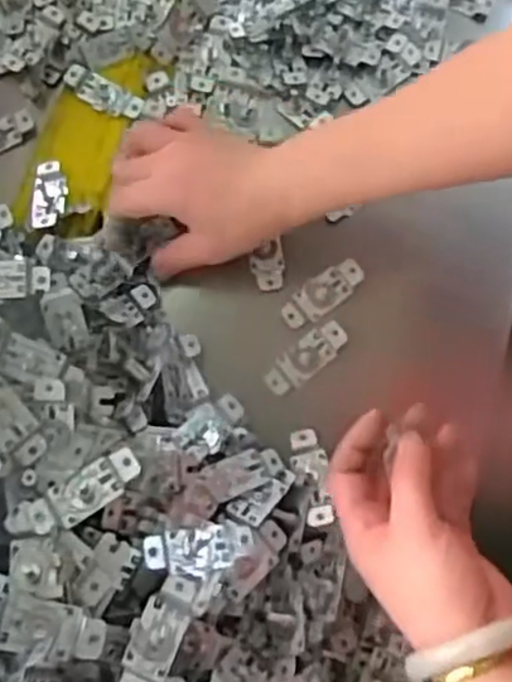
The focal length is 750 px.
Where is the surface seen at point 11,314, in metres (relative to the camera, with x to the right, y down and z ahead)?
(-0.160, -0.018, 0.485)

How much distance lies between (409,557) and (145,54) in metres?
0.405

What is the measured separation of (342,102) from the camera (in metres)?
0.565

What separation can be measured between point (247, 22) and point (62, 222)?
214mm

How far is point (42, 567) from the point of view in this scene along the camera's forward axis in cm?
41.2

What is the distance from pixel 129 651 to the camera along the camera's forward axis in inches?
16.45

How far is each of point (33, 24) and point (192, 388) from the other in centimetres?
31.5

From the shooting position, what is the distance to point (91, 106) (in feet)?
1.848

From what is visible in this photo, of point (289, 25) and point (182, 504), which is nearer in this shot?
point (182, 504)

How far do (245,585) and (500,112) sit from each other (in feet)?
1.026

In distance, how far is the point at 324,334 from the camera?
1.755 feet

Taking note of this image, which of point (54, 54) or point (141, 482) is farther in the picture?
point (54, 54)

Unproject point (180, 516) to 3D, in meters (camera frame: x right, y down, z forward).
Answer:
(-0.045, 0.102, 0.454)

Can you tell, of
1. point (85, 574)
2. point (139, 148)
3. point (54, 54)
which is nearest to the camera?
point (85, 574)

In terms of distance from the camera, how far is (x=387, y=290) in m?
0.591

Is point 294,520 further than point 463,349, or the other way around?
point 463,349

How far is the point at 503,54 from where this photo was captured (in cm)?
39.8

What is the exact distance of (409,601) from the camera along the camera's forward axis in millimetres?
401

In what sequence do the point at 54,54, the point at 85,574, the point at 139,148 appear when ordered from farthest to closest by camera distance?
the point at 54,54, the point at 139,148, the point at 85,574

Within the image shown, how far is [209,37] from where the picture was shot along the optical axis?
56.5 centimetres

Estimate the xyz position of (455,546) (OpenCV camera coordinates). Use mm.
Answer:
(102, 104, 406)

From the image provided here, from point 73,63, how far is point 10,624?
1.310ft

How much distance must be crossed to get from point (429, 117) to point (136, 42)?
261 mm
